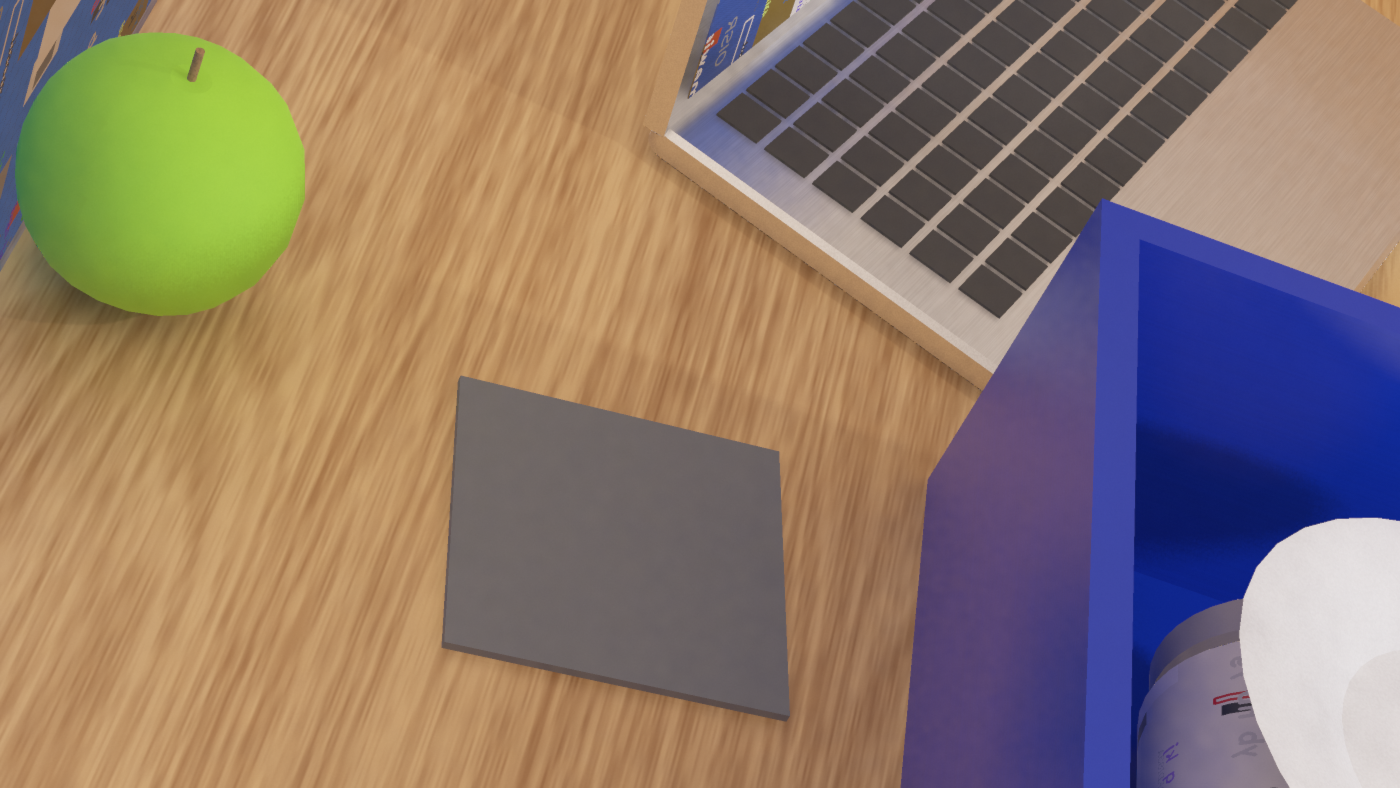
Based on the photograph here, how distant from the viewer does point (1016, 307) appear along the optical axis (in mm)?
939

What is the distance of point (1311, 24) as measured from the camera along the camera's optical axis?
43.63 inches

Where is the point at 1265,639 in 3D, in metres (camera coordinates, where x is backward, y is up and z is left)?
(-0.754, -0.062, -0.142)

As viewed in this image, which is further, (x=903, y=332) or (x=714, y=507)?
(x=903, y=332)

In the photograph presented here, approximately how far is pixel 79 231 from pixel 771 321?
0.23 meters

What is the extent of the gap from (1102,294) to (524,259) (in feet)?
0.63

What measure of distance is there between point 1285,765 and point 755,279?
26.9 centimetres

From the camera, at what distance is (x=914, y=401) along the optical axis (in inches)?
35.88

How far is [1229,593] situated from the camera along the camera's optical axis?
89.3 cm

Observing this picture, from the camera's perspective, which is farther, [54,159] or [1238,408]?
[1238,408]

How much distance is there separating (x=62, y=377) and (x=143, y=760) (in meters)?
0.12

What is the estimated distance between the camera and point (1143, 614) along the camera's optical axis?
88.0 cm

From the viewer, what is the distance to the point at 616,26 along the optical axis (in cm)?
98.3

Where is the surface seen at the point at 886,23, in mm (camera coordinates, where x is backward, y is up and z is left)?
(-1016, 125, -63)

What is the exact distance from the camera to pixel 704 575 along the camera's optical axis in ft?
2.72

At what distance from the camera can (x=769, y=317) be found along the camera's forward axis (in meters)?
0.91

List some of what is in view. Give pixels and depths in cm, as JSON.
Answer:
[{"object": "tile", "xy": [616, 550], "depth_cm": 82.4}]

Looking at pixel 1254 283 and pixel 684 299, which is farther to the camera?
pixel 684 299
